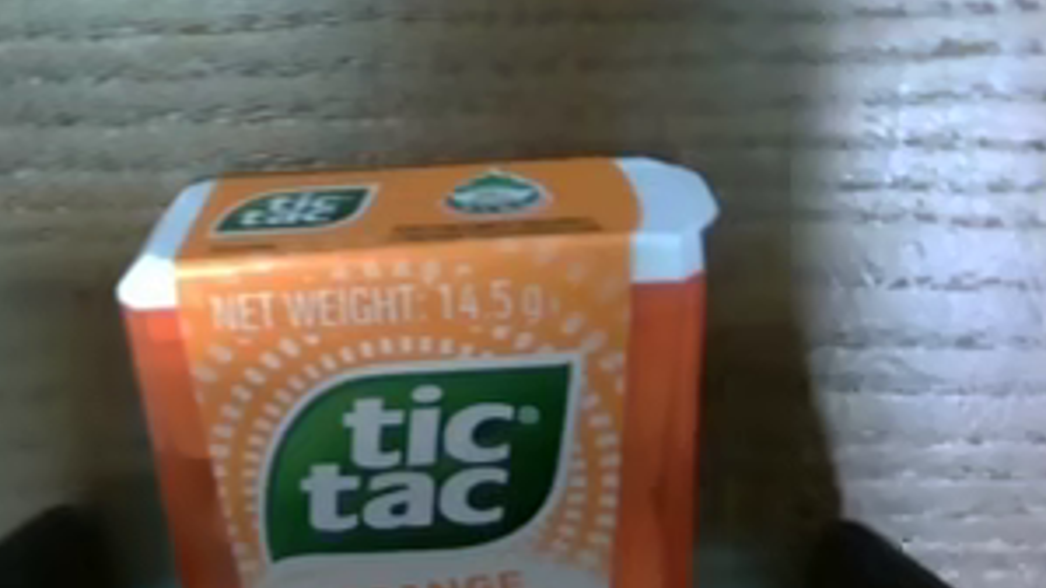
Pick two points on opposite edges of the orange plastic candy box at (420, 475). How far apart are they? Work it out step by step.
Actual span: about 3.6 cm
Edges: (159, 475), (690, 475)
Apparent span = 690 - 159 = 531 px
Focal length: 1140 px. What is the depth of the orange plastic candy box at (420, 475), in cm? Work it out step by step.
Depth = focal length * actual span / apparent span = 1140 * 3.6 / 531 = 7.7 cm
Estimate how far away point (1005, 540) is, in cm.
9.5
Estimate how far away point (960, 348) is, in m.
0.09
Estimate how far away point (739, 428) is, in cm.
9.2
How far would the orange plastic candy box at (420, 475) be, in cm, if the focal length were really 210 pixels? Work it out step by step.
Depth = focal length * actual span / apparent span = 210 * 3.6 / 531 = 1.4 cm
